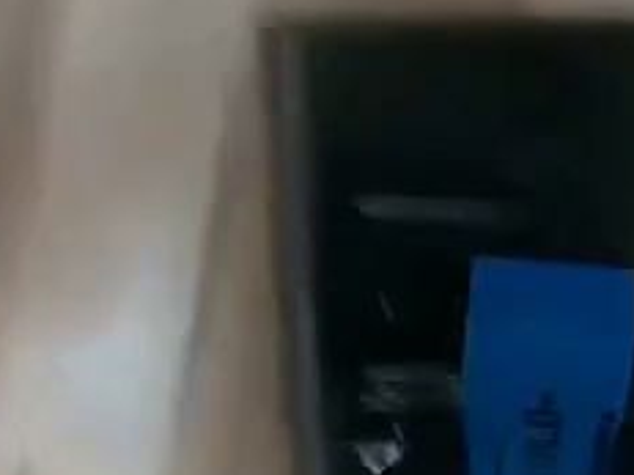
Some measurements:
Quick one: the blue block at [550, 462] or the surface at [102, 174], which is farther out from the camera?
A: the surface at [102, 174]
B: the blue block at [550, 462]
A
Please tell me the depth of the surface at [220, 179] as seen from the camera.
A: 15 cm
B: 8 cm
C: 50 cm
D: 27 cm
A
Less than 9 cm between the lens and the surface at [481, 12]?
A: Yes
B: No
B
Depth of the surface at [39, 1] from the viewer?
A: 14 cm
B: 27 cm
A
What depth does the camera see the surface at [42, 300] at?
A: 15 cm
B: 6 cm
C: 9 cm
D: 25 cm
A
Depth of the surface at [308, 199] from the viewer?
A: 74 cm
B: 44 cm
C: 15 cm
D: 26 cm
C
